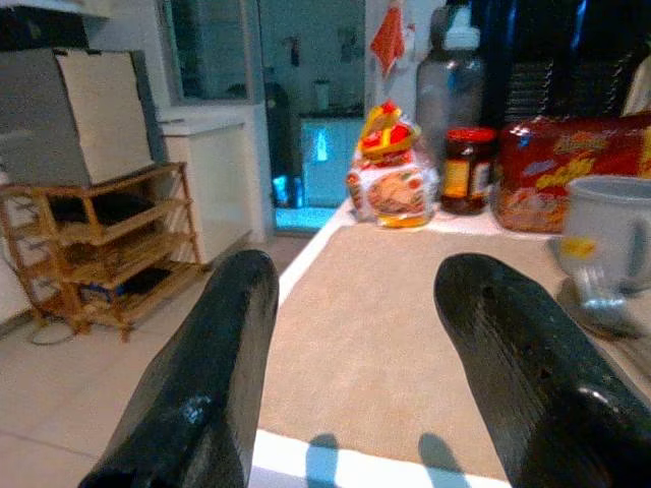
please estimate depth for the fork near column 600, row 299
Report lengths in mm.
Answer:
Approximately 300 mm
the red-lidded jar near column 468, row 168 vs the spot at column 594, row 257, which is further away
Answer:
The red-lidded jar near column 468, row 168
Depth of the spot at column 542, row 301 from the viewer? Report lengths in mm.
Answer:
Approximately 71 mm
